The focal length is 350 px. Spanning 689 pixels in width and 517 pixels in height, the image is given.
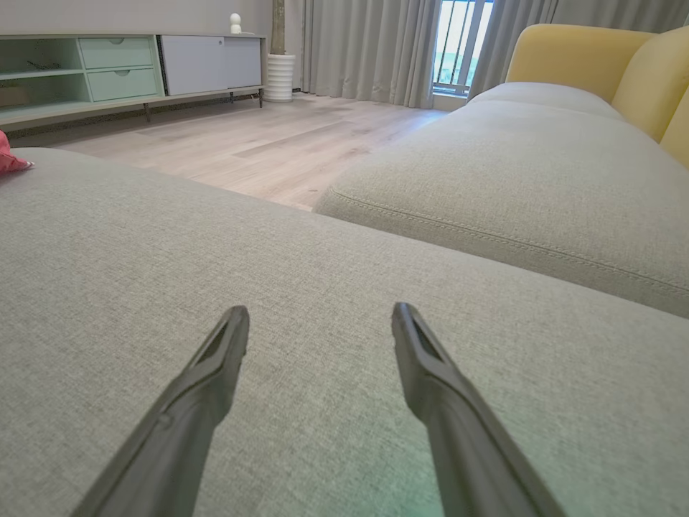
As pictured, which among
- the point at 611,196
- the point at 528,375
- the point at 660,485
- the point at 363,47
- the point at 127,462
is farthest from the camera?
the point at 363,47

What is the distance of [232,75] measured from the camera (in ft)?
8.375

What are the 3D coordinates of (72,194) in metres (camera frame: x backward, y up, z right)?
(-0.282, 0.055, -0.230)

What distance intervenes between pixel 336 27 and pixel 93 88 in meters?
2.477

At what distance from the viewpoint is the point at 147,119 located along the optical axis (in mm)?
2244

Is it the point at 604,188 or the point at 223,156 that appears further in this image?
the point at 223,156

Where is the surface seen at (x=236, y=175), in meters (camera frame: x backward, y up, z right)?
(-1.517, 0.356, -0.466)

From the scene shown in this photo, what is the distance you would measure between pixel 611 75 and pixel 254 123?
6.858 feet

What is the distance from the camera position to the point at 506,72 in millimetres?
3076

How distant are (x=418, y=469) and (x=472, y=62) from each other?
3767 mm

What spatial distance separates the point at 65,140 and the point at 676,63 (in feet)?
8.498

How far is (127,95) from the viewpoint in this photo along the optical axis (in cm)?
191.7

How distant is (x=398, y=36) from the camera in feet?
10.810

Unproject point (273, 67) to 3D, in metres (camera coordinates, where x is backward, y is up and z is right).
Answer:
(-3.019, 1.587, -0.600)

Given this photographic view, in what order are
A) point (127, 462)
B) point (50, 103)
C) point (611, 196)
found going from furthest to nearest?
point (50, 103) → point (611, 196) → point (127, 462)

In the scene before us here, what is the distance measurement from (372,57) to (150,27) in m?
1.963

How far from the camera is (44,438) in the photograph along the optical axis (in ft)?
0.336

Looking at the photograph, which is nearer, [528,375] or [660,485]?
[660,485]

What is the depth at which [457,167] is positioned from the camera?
0.507 metres

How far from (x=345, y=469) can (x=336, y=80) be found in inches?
158.10

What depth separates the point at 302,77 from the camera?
3.799 meters

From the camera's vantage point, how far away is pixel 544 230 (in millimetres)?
401
